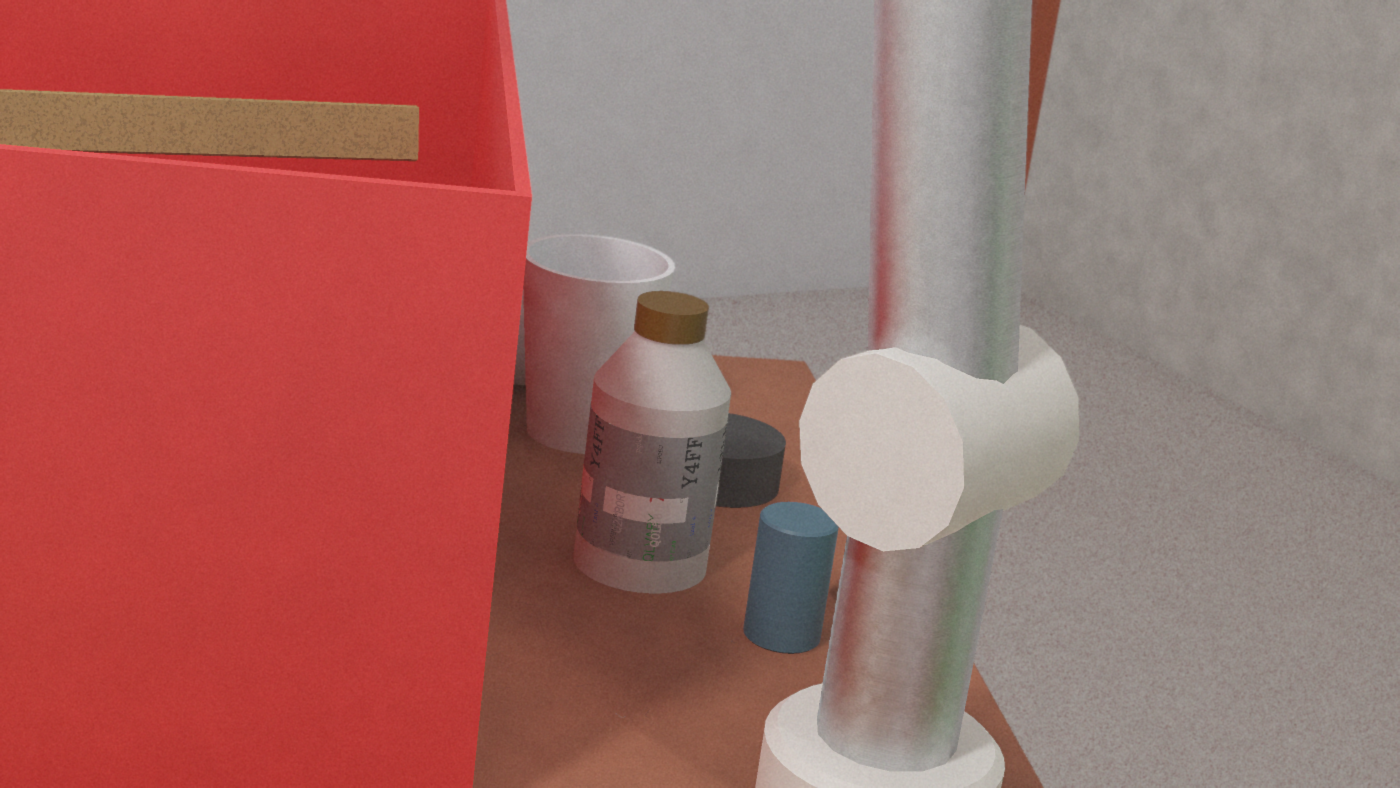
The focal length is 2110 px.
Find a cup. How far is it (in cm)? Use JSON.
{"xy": [579, 324], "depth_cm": 99.1}
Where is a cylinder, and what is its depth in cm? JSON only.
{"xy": [790, 577], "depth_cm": 84.2}
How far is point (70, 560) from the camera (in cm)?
65.9
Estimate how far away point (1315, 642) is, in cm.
290.4
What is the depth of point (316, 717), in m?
0.689
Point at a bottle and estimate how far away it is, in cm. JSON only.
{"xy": [653, 452], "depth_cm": 86.7}
